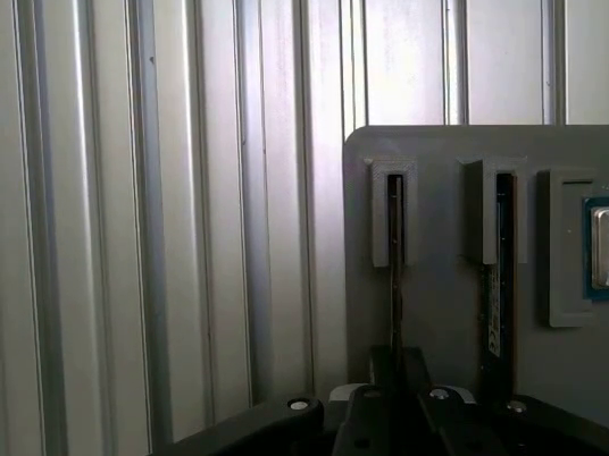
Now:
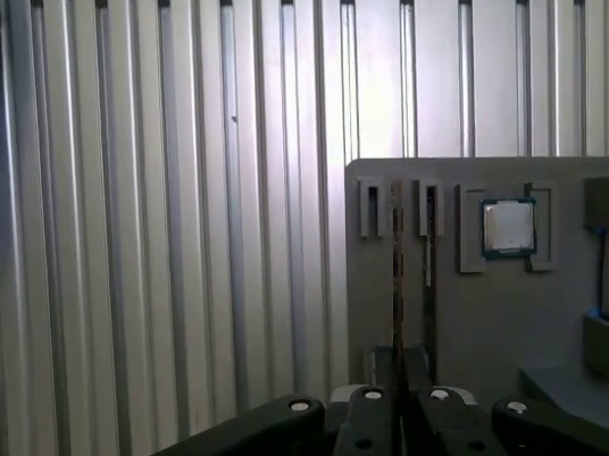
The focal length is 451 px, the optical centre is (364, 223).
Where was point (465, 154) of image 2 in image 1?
[547, 121]
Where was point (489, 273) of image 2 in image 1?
[592, 325]
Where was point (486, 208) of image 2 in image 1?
[596, 212]
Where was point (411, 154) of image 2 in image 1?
[457, 121]
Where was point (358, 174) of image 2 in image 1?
[367, 152]
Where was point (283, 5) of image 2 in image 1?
out of view
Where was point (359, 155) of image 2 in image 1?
[368, 122]
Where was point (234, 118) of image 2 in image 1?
[152, 59]
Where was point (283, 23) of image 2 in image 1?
out of view
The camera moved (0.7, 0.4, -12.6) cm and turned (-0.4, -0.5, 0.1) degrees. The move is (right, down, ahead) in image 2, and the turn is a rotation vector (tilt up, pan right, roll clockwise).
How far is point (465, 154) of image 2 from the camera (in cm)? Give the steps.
Match in image 1: (547, 121)
Lens distortion: small
With the camera's turn undone = (547, 121) rotated by (0.4, 0.5, -0.1) degrees = (552, 117)
Shift in x = 552 − 465 = 87 px
Pixels from centre = 552 − 364 = 188 px
Depth = (focal length × move right − pixels from centre × move ahead) ÷ shift = (451 × 0.7 − 188 × (-12.6)) ÷ 87 = (315.7 − (-2368.8)) ÷ 87 = 2684.5 ÷ 87 = 30.9 cm
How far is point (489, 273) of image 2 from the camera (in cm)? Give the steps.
Match in image 1: (592, 325)
Lens distortion: small
With the camera's turn undone = (592, 325) rotated by (0.4, 0.5, -0.1) degrees = (597, 322)
Shift in x = 597 − 489 = 108 px
Pixels from centre = 597 − 364 = 233 px
Depth = (focal length × move right − pixels from centre × move ahead) ÷ shift = (451 × 0.7 − 233 × (-12.6)) ÷ 108 = (315.7 − (-2935.8)) ÷ 108 = 3251.5 ÷ 108 = 30.1 cm
